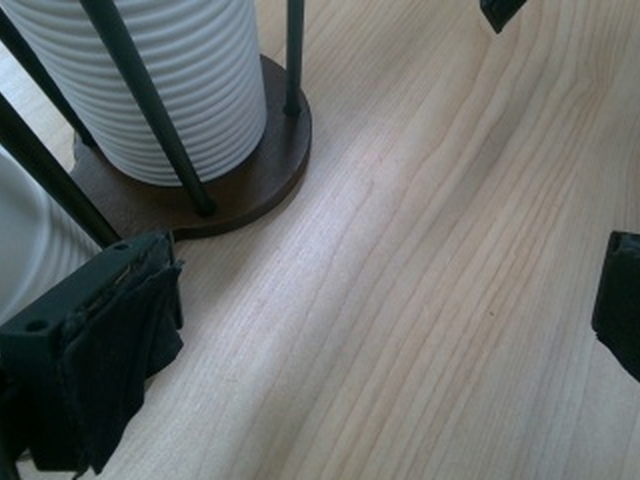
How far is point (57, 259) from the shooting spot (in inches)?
5.03

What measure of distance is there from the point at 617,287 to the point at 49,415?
95 millimetres

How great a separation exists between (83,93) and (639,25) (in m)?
0.316

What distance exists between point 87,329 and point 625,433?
18.7cm

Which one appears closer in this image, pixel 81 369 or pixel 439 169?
pixel 81 369

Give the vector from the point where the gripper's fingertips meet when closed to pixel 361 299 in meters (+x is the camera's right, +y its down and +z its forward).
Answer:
(0.001, 0.018, 0.068)

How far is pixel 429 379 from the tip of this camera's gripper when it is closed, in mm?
77

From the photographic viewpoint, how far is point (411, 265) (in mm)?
187

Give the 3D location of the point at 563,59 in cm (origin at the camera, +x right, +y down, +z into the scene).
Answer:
(14.3, -10.7, 24.6)

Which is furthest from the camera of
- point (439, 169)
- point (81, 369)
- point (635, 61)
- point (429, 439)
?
point (635, 61)

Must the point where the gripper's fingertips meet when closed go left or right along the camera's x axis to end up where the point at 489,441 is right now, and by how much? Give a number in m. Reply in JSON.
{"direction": "right", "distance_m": 0.047}

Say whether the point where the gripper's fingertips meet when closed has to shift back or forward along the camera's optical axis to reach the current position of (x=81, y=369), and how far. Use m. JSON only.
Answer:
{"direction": "back", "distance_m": 0.049}

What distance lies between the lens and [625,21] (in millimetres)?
264

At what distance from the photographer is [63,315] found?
0.206 feet

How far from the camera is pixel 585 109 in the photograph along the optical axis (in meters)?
0.230

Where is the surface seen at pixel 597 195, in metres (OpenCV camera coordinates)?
(0.137, -0.022, 0.206)

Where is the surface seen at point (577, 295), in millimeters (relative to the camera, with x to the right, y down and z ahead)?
(112, 24, 182)

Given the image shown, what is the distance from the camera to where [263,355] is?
0.169 meters

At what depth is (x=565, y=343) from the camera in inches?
6.81

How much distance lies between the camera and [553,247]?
192 mm

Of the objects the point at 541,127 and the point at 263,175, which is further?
the point at 541,127

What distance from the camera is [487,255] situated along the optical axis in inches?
7.48

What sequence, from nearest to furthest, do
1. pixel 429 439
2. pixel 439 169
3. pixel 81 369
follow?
pixel 81 369 → pixel 429 439 → pixel 439 169

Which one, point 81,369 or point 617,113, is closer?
point 81,369

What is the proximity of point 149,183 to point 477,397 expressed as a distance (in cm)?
15.9

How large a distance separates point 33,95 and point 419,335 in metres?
0.220
